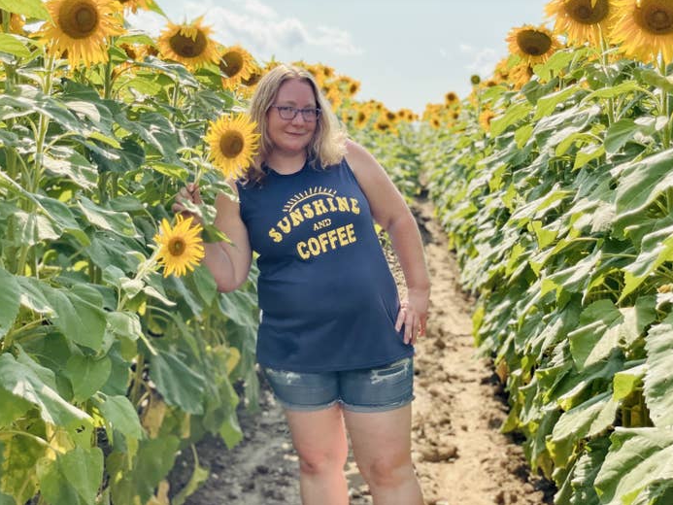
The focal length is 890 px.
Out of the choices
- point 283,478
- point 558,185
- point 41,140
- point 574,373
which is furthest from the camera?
point 283,478

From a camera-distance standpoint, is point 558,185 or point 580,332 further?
point 558,185

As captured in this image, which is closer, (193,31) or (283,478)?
(193,31)

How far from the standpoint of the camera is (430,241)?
38.6 ft

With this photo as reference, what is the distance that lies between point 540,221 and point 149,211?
1.42 metres

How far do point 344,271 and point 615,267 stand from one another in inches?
32.6

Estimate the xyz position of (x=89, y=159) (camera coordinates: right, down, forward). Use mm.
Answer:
(-790, -297, 2860)

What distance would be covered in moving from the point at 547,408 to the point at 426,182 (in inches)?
650

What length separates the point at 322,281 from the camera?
112 inches

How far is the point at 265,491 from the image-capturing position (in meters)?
4.25

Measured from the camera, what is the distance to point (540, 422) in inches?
139

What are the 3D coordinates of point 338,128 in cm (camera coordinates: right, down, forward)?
(1, -41, 297)

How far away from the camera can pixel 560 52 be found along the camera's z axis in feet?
9.96

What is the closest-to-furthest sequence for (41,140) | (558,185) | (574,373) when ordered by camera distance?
(41,140) < (574,373) < (558,185)

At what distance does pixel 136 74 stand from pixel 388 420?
4.92 feet

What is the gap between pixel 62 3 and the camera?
2421mm

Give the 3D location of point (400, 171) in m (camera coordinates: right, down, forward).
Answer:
(1.02, -1.29, 14.16)

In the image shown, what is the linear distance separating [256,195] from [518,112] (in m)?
1.11

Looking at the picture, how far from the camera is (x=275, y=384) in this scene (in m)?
2.98

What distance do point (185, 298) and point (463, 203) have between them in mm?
5162

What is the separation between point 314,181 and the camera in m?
2.88

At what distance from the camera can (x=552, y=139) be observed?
2.91m
